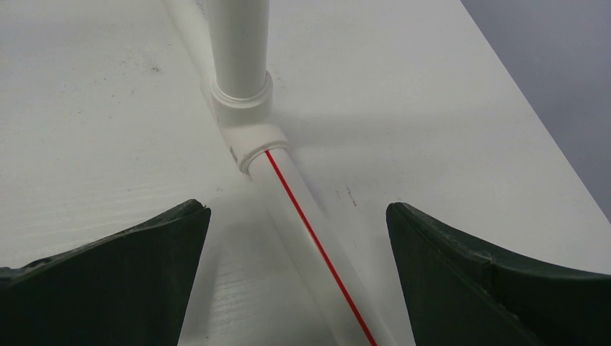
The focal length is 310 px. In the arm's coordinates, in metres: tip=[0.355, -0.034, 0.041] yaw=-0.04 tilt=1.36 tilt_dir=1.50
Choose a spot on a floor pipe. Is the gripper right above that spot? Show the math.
Floor pipe: at (288, 187)
Going straight down, the gripper lands at: (293, 221)
Offset right in the image ≈ -0.004 m
Offset up in the image ≈ 0.019 m
Image right, in the arm's axes = (cos(yaw), sin(yaw)) = (cos(-0.04), sin(-0.04)) = (0.999, -0.040)
Image up, in the arm's axes = (-sin(yaw), cos(yaw)) = (0.040, 0.999)
Move = offset right * image right + offset up * image up = -0.004 * (0.999, -0.040) + 0.019 * (0.040, 0.999) = (-0.003, 0.019) m
Target = tip + move = (0.355, -0.034) + (-0.003, 0.019) = (0.352, -0.015) m
Distance to move = sqrt((-0.003)^2 + 0.019^2) = 0.019 m
Lined up (within 0.02 m)? 0.019 < 0.02, so yes
